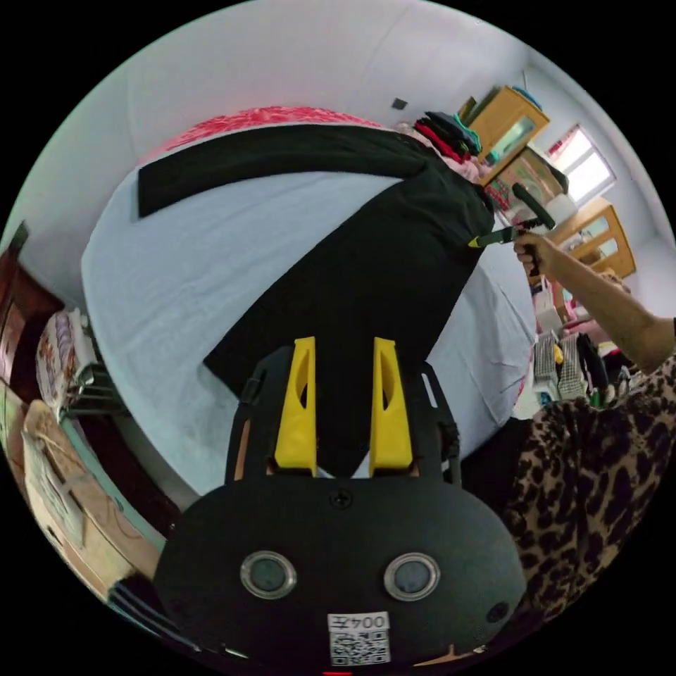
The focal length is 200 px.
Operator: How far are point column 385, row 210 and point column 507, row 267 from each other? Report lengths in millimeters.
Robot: The distance is about 469 millimeters.
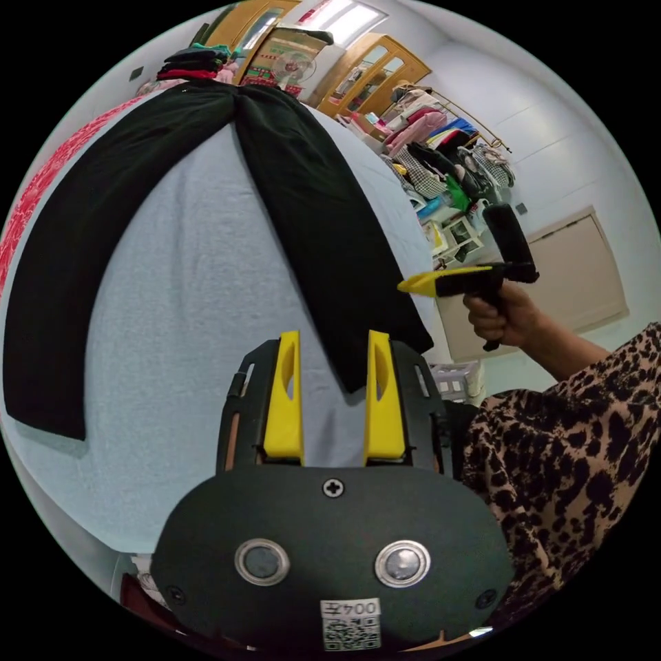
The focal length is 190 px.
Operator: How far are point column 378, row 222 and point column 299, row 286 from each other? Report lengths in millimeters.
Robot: The distance is about 264 millimeters.
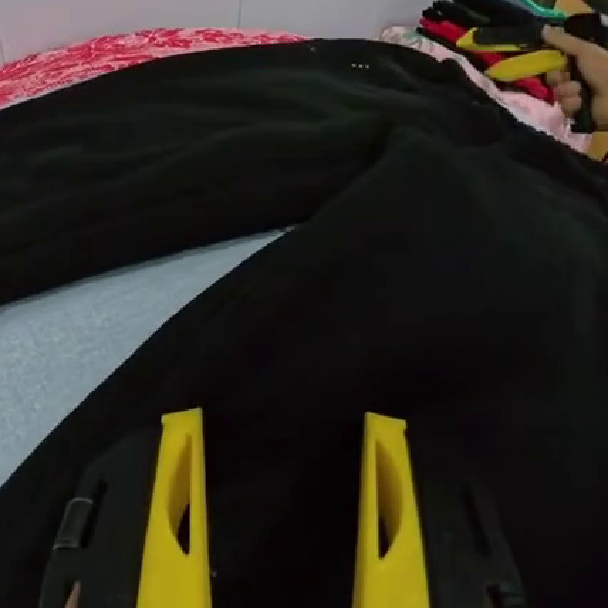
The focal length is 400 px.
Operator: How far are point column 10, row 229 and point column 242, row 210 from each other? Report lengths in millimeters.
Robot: The distance is about 202 millimeters.
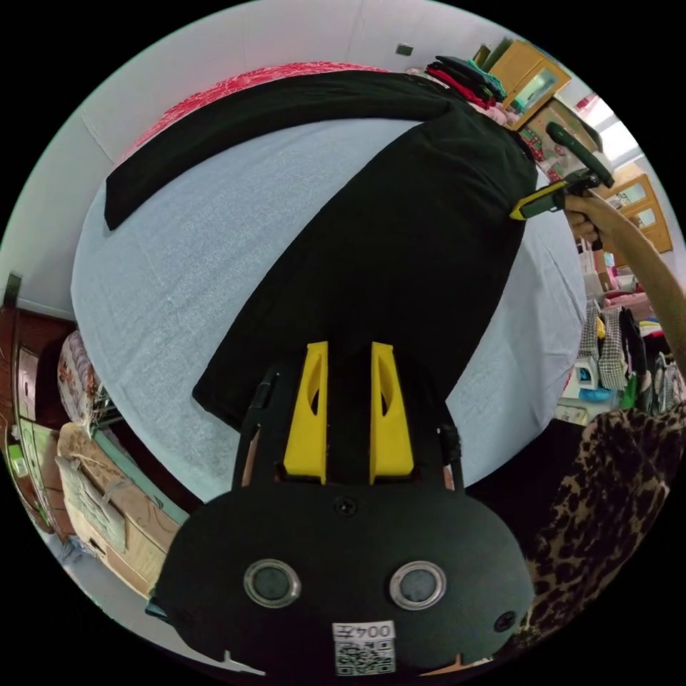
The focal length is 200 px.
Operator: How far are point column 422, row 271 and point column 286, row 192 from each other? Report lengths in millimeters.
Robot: The distance is about 184 millimeters.
